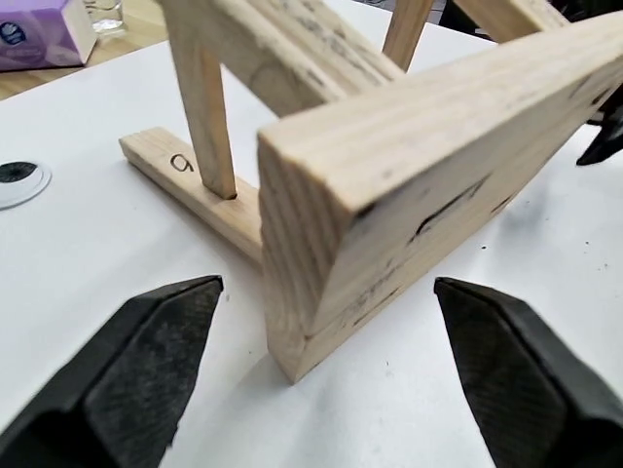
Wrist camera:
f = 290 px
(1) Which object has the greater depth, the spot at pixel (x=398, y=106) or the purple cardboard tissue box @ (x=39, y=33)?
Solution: the purple cardboard tissue box @ (x=39, y=33)
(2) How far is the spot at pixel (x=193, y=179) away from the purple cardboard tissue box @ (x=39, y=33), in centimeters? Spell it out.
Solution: thirty-four centimetres
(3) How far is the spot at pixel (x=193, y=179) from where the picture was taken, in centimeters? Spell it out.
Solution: twenty-one centimetres
